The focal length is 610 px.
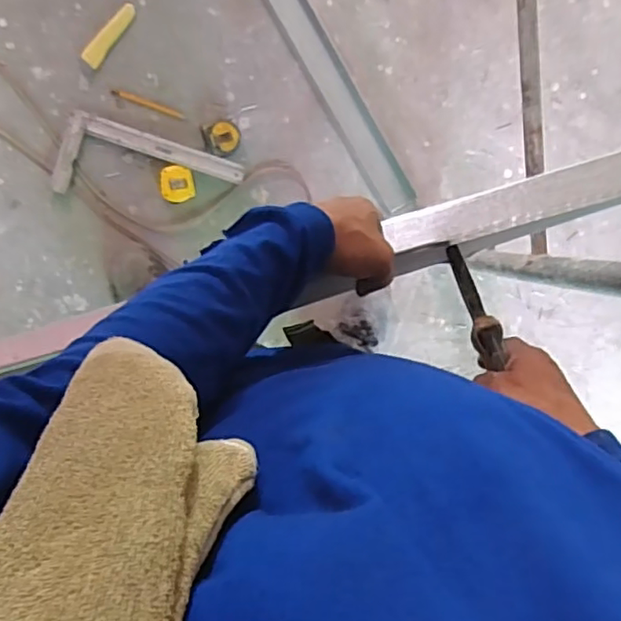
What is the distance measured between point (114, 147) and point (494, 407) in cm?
104.7

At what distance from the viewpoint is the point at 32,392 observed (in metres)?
0.295

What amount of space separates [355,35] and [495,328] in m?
0.891

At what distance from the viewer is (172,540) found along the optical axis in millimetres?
174

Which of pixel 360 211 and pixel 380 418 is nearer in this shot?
pixel 380 418

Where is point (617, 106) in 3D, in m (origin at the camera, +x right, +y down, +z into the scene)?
(0.639, -0.422, 1.303)

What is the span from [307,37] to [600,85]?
61.6cm

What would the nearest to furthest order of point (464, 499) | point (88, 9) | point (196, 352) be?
point (464, 499) → point (196, 352) → point (88, 9)

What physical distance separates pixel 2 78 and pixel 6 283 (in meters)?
0.380

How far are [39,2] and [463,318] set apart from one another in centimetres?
101.8

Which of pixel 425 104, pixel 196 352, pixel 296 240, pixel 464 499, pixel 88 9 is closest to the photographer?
pixel 464 499

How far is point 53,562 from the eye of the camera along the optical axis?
0.559 ft

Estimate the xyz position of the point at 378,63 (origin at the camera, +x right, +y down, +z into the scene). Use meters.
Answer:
(0.133, -0.488, 1.237)

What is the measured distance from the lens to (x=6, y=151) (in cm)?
113.6

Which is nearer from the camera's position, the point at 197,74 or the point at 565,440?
the point at 565,440

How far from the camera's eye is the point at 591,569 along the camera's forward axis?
0.713ft

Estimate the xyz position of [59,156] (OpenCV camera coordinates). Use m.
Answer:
(-0.473, -0.287, 1.150)

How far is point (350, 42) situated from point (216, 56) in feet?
0.861

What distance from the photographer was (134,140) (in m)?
1.176

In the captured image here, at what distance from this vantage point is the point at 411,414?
285 mm

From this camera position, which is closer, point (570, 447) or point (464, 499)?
point (464, 499)

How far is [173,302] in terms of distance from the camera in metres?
0.368

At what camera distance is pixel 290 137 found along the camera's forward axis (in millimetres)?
1222
